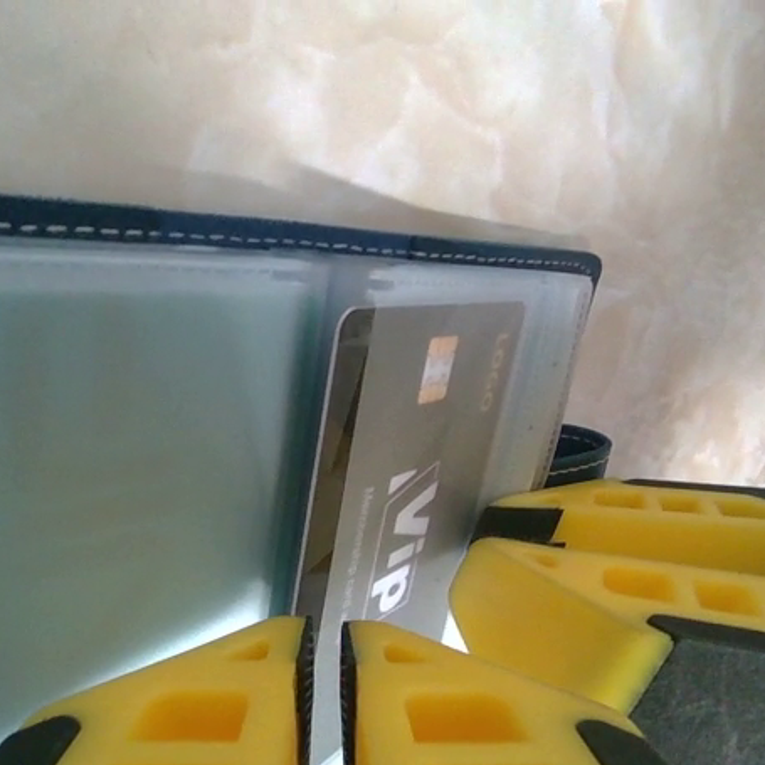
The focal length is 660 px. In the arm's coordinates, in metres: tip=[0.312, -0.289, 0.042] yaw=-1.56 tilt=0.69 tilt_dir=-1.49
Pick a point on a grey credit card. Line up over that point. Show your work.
Grey credit card: pixel (419, 370)
Spot straight below the gripper: (257, 586)
Gap right in the image ≈ 0.028 m
Gap up in the image ≈ 0.032 m
Image right, in the arm's axes = (cos(yaw), sin(yaw)) = (cos(-1.56), sin(-1.56)) = (0.011, -1.000)
Image up, in the arm's axes = (-sin(yaw), cos(yaw)) = (1.000, 0.011)
Move = gap right * image right + gap up * image up = 0.028 * (0.011, -1.000) + 0.032 * (1.000, 0.011) = (0.032, -0.028) m
Target = tip + move = (0.312, -0.289) + (0.032, -0.028) = (0.344, -0.317) m
Distance to move = sqrt(0.032^2 + (-0.028)^2) = 0.043 m
Lined up to begin with (within 0.02 m)? 0.043 >= 0.02, so no
